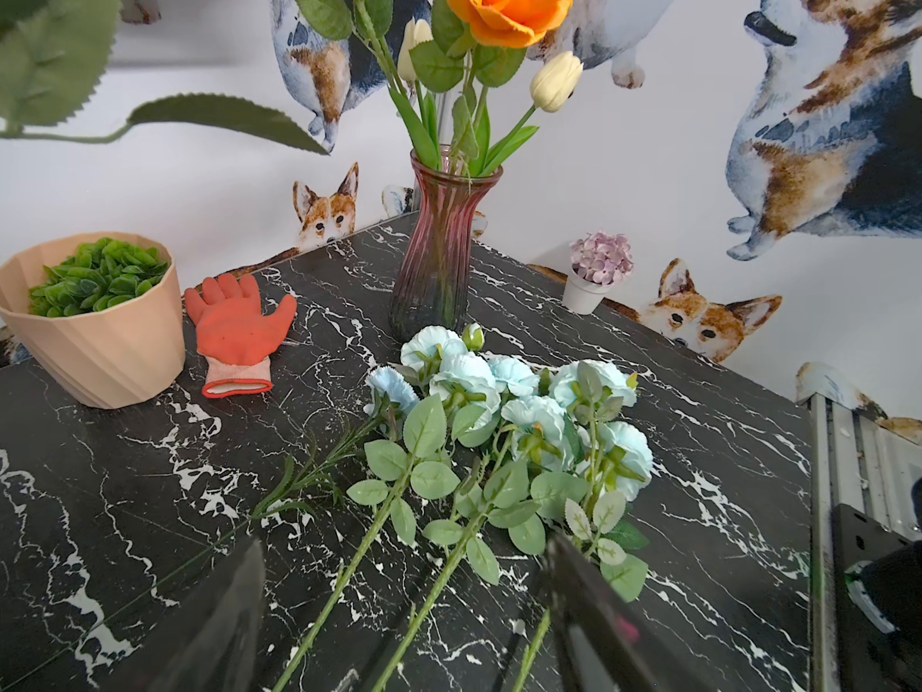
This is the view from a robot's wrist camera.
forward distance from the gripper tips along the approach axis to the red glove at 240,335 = 0.34 m.
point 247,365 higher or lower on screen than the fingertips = Higher.
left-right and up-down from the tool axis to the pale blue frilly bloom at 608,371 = Right by 0.20 m; down by 0.11 m.
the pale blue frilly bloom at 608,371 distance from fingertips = 0.35 m.
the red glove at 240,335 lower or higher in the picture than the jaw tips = Higher.
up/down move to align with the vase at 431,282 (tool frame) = Down by 0.06 m.
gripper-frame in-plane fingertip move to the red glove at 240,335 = Left by 0.19 m; down by 0.11 m.
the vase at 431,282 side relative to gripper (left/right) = Right.
